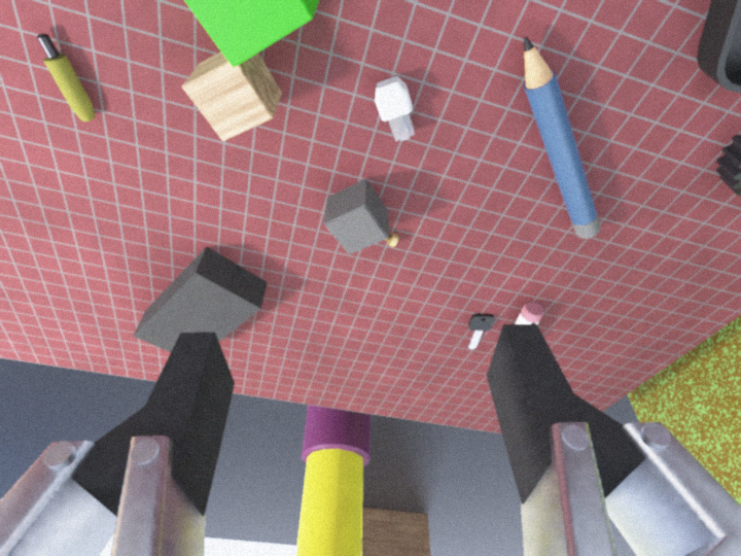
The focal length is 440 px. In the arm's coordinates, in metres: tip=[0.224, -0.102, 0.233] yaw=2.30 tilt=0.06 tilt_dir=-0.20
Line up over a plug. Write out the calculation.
Plug: pixel (395, 107)
Going straight down, the gripper lands at: (371, 72)
Offset right in the image ≈ 0.014 m
Offset up in the image ≈ -0.014 m
Image right, in the arm's axes = (cos(yaw), sin(yaw)) = (cos(2.30), sin(2.30)) = (-0.666, 0.746)
Image up, in the arm's axes = (-sin(yaw), cos(yaw)) = (-0.746, -0.666)
Move = offset right × image right + offset up × image up = 0.014 × (-0.666, 0.746) + (-0.014) × (-0.746, -0.666) = (0.001, 0.020) m
New position = tip + move = (0.224, -0.102) + (0.001, 0.020) = (0.225, -0.082) m
Length of the move = √(0.001² + 0.020²) = 0.02002 m
Lined up to begin with (within 0.02 m)? 0.02002 ≥ 0.02, so no
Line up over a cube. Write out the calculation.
Cube: pixel (234, 94)
Going straight down, the gripper lands at: (371, 72)
Offset right in the image ≈ -0.067 m
Offset up in the image ≈ 0.001 m
Image right, in the arm's axes = (cos(yaw), sin(yaw)) = (cos(2.30), sin(2.30)) = (-0.666, 0.746)
Image up, in the arm's axes = (-sin(yaw), cos(yaw)) = (-0.746, -0.666)
Move = offset right × image right + offset up × image up = -0.067 × (-0.666, 0.746) + 0.001 × (-0.746, -0.666) = (0.044, -0.051) m
New position = tip + move = (0.224, -0.102) + (0.044, -0.051) = (0.268, -0.153) m
Length of the move = √(0.044² + (-0.051)²) = 0.067 m
Lined up to begin with (within 0.02 m)? 0.067 ≥ 0.02, so no
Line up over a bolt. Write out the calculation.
Bolt: pixel (392, 239)
Going straight down, the gripper lands at: (371, 72)
Offset right in the image ≈ 0.016 m
Offset up in the image ≈ -0.112 m
Image right, in the arm's axes = (cos(yaw), sin(yaw)) = (cos(2.30), sin(2.30)) = (-0.666, 0.746)
Image up, in the arm's axes = (-sin(yaw), cos(yaw)) = (-0.746, -0.666)
Move = offset right × image right + offset up × image up = 0.016 × (-0.666, 0.746) + (-0.112) × (-0.746, -0.666) = (0.073, 0.087) m
New position = tip + move = (0.224, -0.102) + (0.073, 0.087) = (0.297, -0.015) m
Length of the move = √(0.073² + 0.087²) = 0.114 m
Lined up to begin with (within 0.02 m)? 0.114 ≥ 0.02, so no
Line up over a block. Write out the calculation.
Block: pixel (357, 217)
Going straight down, the gripper lands at: (371, 72)
Offset right in the image ≈ -0.007 m
Offset up in the image ≈ -0.075 m
Image right, in the arm's axes = (cos(yaw), sin(yaw)) = (cos(2.30), sin(2.30)) = (-0.666, 0.746)
Image up, in the arm's axes = (-sin(yaw), cos(yaw)) = (-0.746, -0.666)
Move = offset right × image right + offset up × image up = -0.007 × (-0.666, 0.746) + (-0.075) × (-0.746, -0.666) = (0.061, 0.045) m
New position = tip + move = (0.224, -0.102) + (0.061, 0.045) = (0.285, -0.057) m
Length of the move = √(0.061² + 0.045²) = 0.076 m
Lined up to begin with (within 0.02 m)? 0.076 ≥ 0.02, so no
